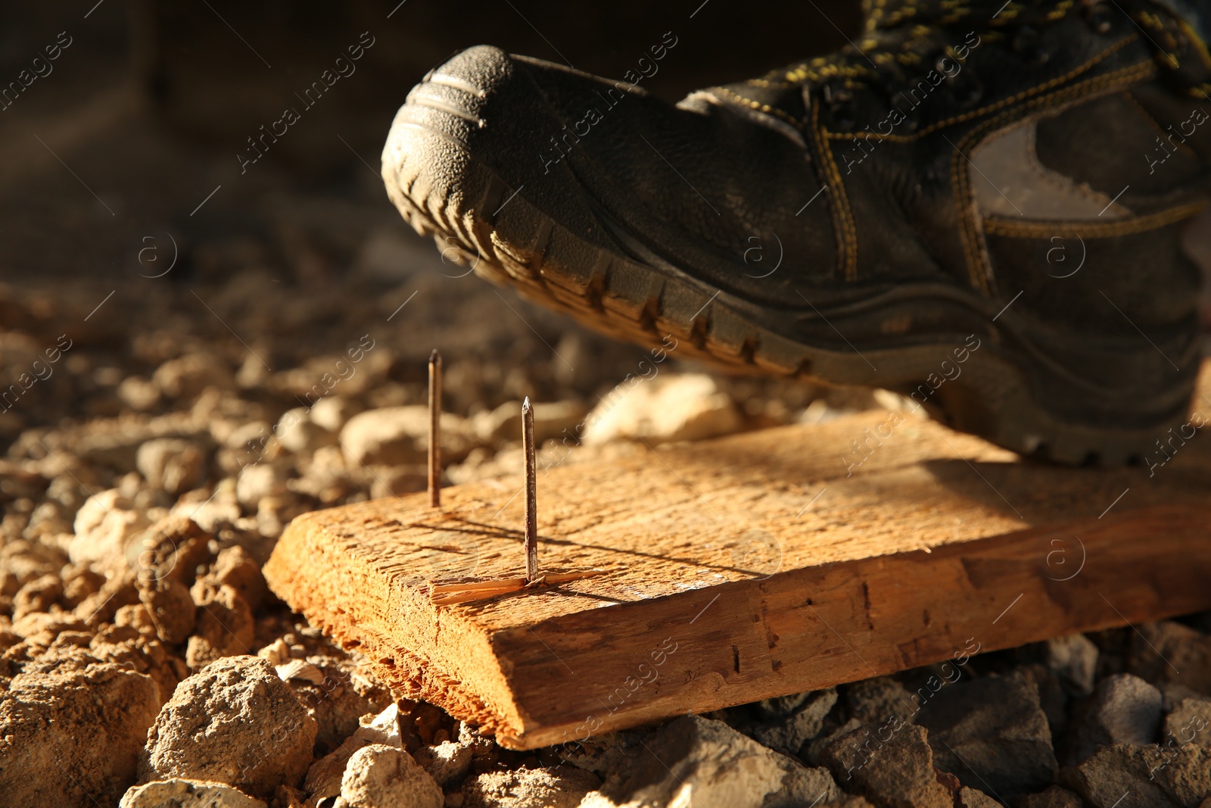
dist the boot sole located at <722, 317> to the nail shaft located at <530, 493>? Measure in metres. -> 0.096
Checking: how far is the wood splinter located at <498, 587> from my camera right now? Measure in metres. -> 0.472
What's farther from the viewpoint: the nail shaft located at <530, 493> or pixel <1147, 113>? -> pixel <1147, 113>
